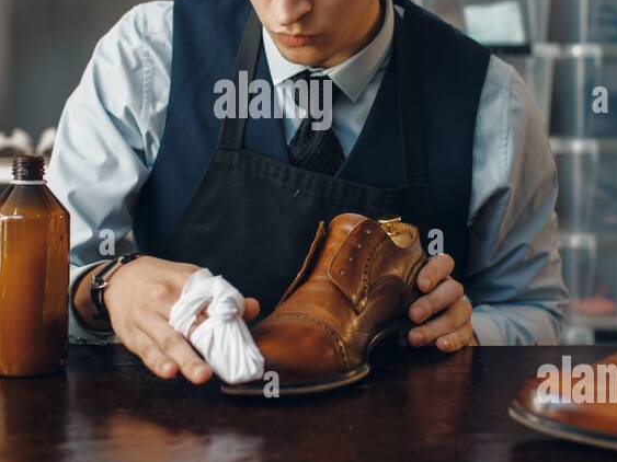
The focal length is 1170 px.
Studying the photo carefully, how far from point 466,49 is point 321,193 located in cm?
38

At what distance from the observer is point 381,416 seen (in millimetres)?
1033

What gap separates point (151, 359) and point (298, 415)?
176mm

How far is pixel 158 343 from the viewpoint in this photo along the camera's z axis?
1128 mm

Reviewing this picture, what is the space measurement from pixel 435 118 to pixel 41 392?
0.73 m

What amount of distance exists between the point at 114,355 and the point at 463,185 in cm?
58

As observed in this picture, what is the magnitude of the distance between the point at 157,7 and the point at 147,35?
62 mm

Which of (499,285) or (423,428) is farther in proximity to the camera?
(499,285)

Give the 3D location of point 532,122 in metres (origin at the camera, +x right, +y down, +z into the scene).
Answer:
(0.32, -0.16, 1.69)

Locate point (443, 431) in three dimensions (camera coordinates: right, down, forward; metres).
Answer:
(0.11, 0.17, 1.00)

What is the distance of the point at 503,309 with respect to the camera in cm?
160

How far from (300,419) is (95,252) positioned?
621mm

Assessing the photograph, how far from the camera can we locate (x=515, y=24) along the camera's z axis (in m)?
2.85

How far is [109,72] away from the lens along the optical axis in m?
1.65

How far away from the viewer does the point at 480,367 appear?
1.24 metres

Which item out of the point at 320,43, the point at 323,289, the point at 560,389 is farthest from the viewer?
the point at 320,43

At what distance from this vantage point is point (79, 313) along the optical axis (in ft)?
4.48

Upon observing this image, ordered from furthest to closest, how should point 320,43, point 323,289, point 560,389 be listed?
point 320,43
point 323,289
point 560,389

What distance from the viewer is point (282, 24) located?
1431 millimetres

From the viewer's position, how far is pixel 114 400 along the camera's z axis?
1.06m

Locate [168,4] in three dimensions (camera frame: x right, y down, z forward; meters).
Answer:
(-0.21, -0.33, 1.70)

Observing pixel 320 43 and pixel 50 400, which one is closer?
pixel 50 400

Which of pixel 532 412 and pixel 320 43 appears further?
pixel 320 43
